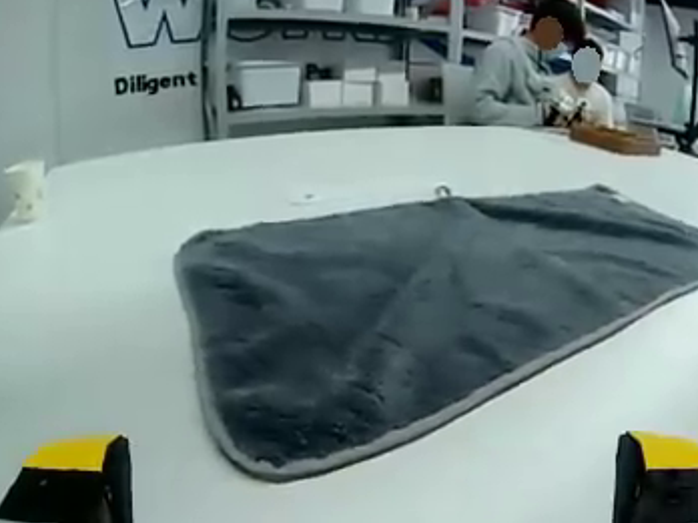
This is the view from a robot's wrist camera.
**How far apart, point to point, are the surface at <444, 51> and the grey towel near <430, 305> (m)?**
3.4 metres

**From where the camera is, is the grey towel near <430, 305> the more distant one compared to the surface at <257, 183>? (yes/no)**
no

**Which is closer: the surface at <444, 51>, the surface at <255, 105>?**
the surface at <255, 105>

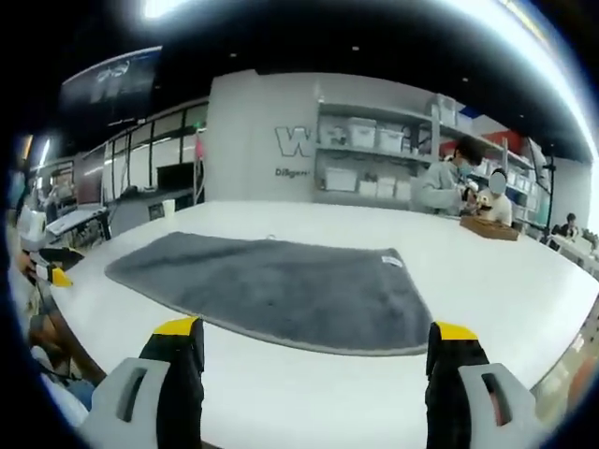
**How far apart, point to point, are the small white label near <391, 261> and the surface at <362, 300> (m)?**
0.2 metres

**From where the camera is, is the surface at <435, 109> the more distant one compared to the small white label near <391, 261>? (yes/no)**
yes

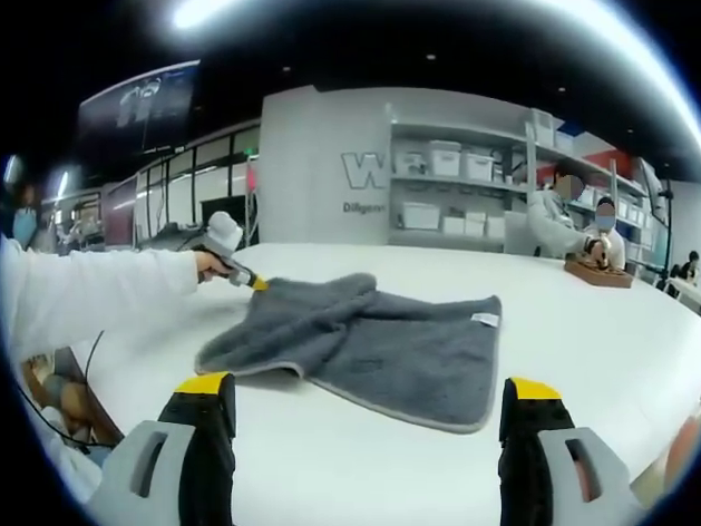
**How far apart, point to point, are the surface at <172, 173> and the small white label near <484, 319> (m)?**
5.6 metres

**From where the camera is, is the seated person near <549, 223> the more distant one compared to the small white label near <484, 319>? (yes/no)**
yes

